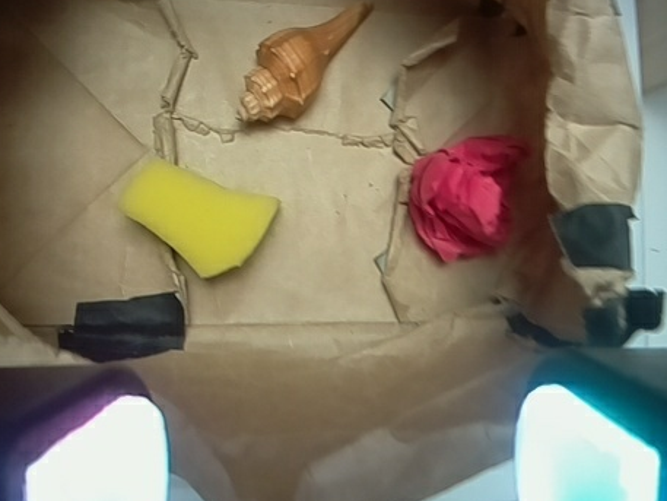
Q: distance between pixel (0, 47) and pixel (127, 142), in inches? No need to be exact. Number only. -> 3
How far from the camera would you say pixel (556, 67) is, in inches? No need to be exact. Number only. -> 6
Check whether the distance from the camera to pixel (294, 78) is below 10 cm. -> Nope
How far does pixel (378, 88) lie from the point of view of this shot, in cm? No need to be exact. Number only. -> 24
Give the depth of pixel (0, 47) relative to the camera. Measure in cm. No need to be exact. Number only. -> 21
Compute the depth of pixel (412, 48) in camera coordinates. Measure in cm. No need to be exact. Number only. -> 24
